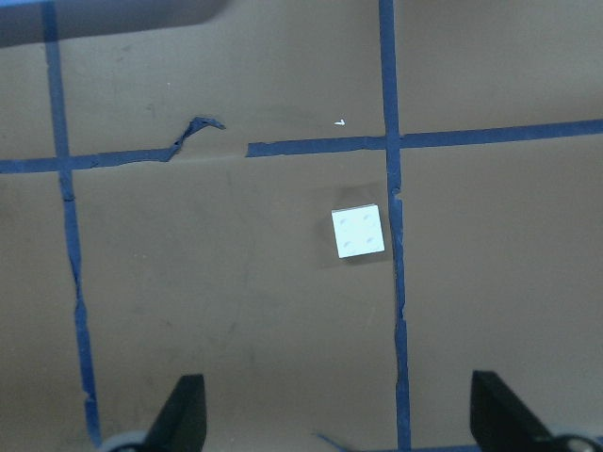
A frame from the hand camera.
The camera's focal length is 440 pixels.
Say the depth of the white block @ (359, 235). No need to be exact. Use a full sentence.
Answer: From the viewpoint of this photo, the white block @ (359, 235) is 12 inches away.
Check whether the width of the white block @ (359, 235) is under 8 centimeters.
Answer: Yes
